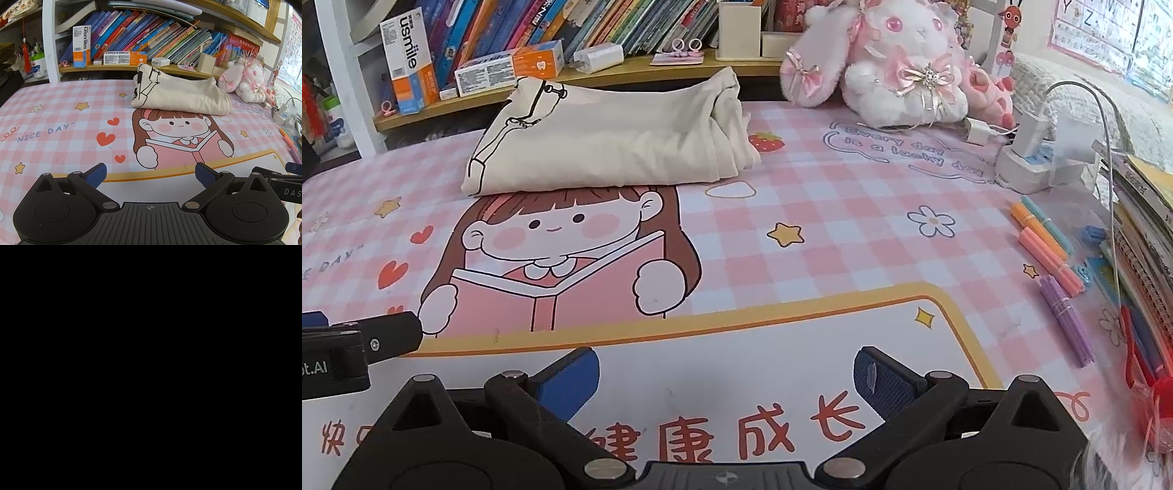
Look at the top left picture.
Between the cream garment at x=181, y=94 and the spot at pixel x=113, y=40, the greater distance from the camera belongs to the spot at pixel x=113, y=40.
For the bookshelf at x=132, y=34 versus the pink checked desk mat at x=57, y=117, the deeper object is the bookshelf.
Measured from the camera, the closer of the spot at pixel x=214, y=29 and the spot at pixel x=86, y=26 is the spot at pixel x=86, y=26.
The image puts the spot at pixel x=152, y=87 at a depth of 30.3 centimeters.
